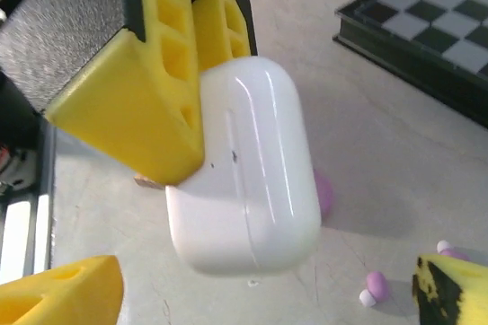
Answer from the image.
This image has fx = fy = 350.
- If this photo were flipped left to right, which half would the black-and-grey chessboard @ x=473, y=43 appear in, left or right?
- left
- To grab the black-and-grey chessboard @ x=473, y=43, should the gripper move toward the right or left side of the image?
- right
